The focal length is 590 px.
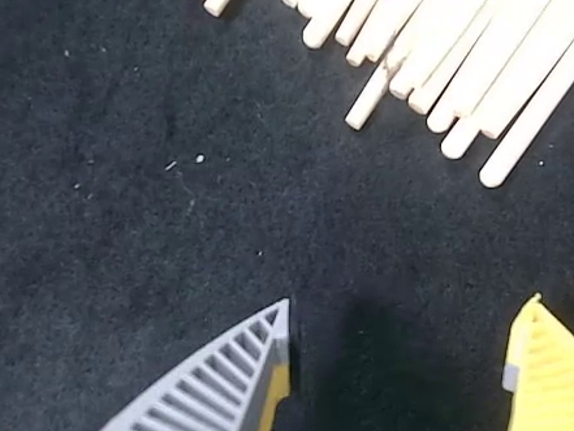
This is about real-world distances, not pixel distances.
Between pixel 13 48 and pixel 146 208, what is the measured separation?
0.06 m

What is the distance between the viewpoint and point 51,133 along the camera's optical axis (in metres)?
0.17

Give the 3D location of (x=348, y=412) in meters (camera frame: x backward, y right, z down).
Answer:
(-0.139, 0.015, 0.047)

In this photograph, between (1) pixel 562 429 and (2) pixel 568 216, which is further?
(2) pixel 568 216

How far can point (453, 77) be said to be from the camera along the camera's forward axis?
14.5cm

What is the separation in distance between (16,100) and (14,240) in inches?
1.53

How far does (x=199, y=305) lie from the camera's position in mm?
150

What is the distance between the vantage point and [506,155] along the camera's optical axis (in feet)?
0.46

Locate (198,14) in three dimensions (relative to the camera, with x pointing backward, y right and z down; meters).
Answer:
(-0.164, -0.024, -0.054)

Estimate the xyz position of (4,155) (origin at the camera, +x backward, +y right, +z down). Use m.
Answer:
(-0.167, -0.076, -0.016)

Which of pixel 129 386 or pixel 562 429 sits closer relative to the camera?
pixel 562 429

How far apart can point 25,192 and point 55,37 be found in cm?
4.4

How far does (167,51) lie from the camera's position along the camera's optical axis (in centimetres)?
16.4

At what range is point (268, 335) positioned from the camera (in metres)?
0.12

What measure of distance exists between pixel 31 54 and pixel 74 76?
0.049 ft

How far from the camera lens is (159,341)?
0.15 m

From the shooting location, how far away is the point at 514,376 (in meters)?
0.10

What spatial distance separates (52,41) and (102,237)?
0.191 feet

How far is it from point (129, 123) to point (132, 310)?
1.96 inches

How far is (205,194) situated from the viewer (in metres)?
0.15
